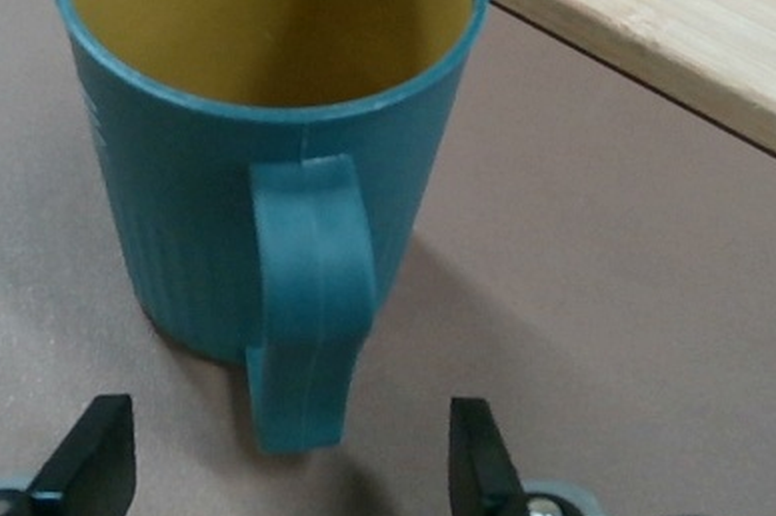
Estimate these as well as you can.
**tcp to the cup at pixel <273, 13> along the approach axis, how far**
Close to 5 centimetres.

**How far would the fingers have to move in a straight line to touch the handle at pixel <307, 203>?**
7 centimetres.

